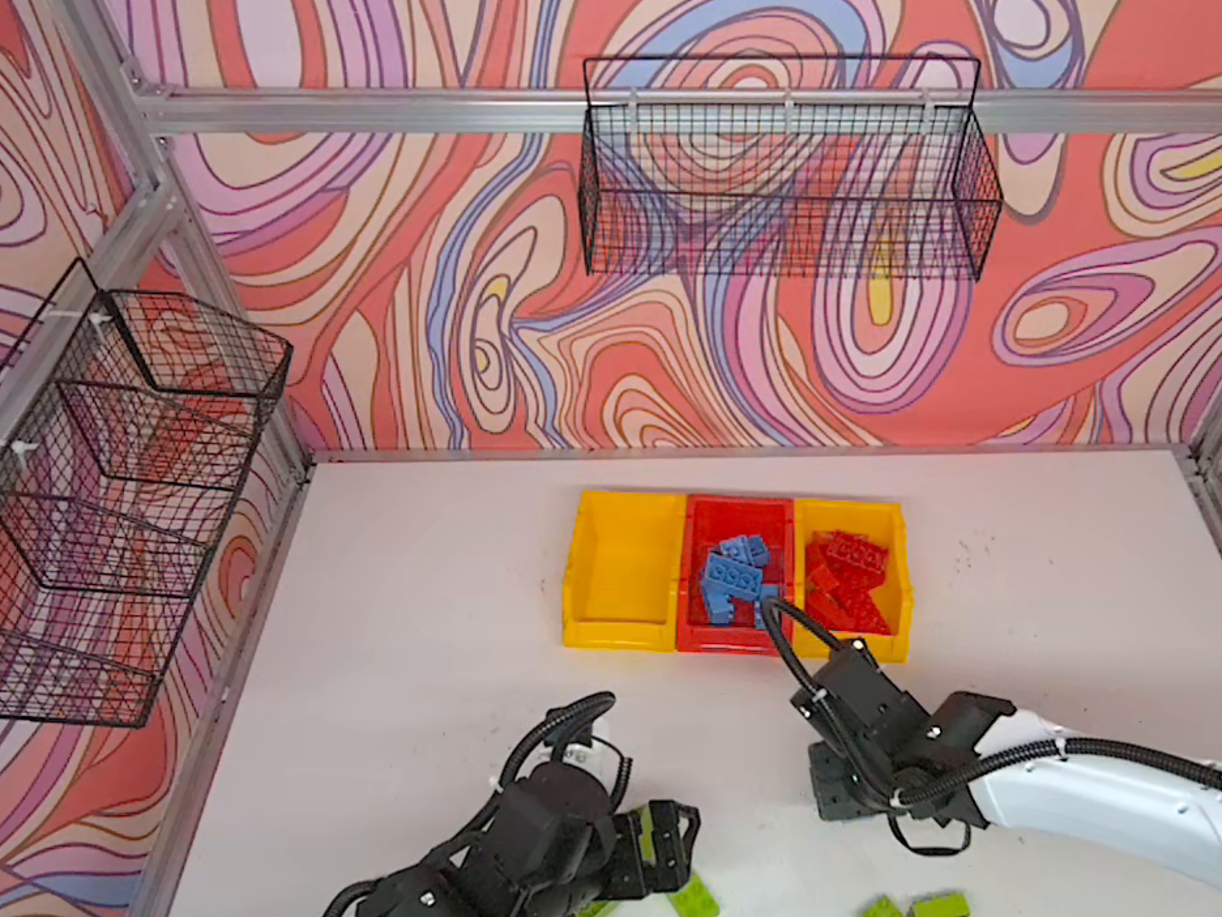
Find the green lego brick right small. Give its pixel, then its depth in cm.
(927, 912), 84.7 cm
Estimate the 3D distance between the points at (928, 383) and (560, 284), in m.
0.477
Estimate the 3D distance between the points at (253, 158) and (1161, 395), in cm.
110.3
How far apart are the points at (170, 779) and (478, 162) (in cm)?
71.5
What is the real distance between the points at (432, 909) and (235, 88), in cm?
79.7
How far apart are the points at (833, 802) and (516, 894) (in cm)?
29.5
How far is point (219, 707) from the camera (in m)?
1.058
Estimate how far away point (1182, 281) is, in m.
1.104
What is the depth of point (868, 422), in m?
1.266
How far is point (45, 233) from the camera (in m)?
0.819
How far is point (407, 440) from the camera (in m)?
1.269
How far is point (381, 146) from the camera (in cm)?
98.0
